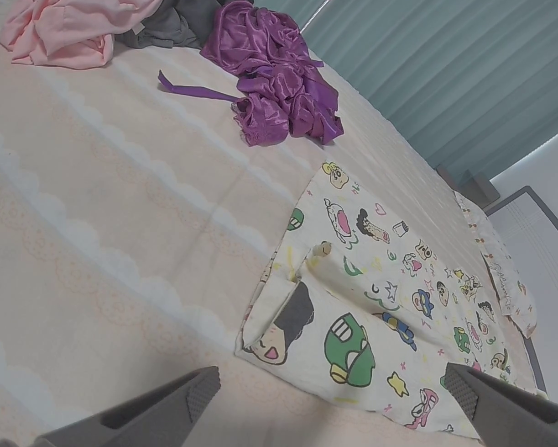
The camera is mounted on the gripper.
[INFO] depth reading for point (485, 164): 132 centimetres
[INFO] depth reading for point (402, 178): 56 centimetres
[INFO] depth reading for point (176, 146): 20 centimetres
